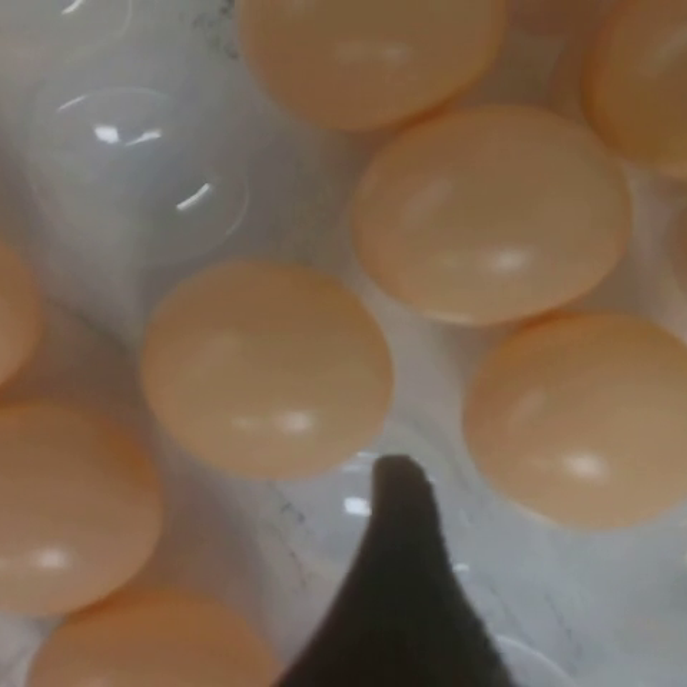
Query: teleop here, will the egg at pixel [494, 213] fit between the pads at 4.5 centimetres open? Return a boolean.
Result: False
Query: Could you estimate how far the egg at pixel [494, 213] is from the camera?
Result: 18 centimetres.
